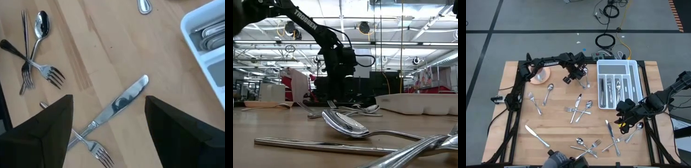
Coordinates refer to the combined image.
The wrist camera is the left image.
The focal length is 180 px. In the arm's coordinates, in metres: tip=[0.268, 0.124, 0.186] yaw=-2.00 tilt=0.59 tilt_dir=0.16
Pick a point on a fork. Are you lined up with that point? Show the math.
Fork: pixel (92, 149)
Going straight down, the gripper lands at: (141, 95)
Gap right in the image ≈ -0.081 m
Gap up in the image ≈ -0.090 m
Image right, in the arm's axes = (cos(yaw), sin(yaw)) = (cos(-2.00), sin(-2.00)) = (-0.416, -0.909)
Image up, in the arm's axes = (-sin(yaw), cos(yaw)) = (0.909, -0.416)
Move = gap right × image right + gap up × image up = -0.081 × (-0.416, -0.909) + (-0.090) × (0.909, -0.416) = (-0.048, 0.111) m
New position = tip + move = (0.268, 0.124) + (-0.048, 0.111) = (0.220, 0.235) m
Distance to move = √((-0.048)² + 0.111²) = 0.121 m
Lined up (within 0.02 m)? 0.121 ≥ 0.02, so no
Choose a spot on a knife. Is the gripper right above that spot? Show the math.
Knife: pixel (117, 105)
Going straight down, the gripper lands at: (141, 95)
Gap right in the image ≈ -0.039 m
Gap up in the image ≈ -0.017 m
Image right, in the arm's axes = (cos(yaw), sin(yaw)) = (cos(-2.00), sin(-2.00)) = (-0.416, -0.909)
Image up, in the arm's axes = (-sin(yaw), cos(yaw)) = (0.909, -0.416)
Move = gap right × image right + gap up × image up = -0.039 × (-0.416, -0.909) + (-0.017) × (0.909, -0.416) = (0.001, 0.043) m
New position = tip + move = (0.268, 0.124) + (0.001, 0.043) = (0.269, 0.167) m
Distance to move = √(0.001² + 0.043²) = 0.043 m
Lined up (within 0.02 m)? 0.043 ≥ 0.02, so no
